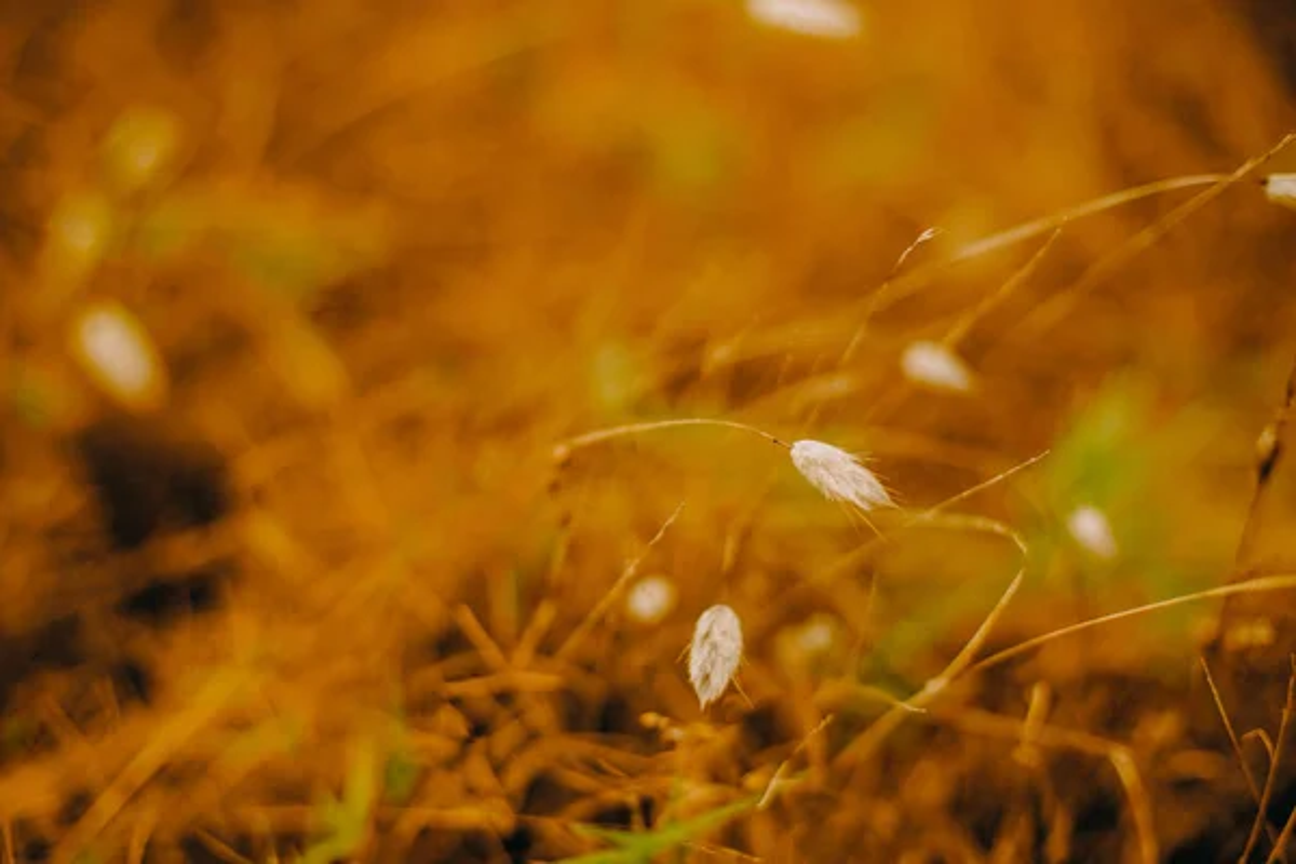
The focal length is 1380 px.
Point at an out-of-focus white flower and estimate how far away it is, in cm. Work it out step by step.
Location: (119, 355)
Edge pixels: (85, 309), (156, 407)
Size in pixels = sqrt((156 - 85)^2 + (407 - 309)^2) = 121 px
Physical size ≈ 2.6 cm
Depth = focal length * physical size / size in pixels = 1380 * 2.6 / 121 = 29.7 cm
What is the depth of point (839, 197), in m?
0.394
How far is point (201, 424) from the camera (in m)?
0.315
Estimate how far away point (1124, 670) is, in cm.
26.5
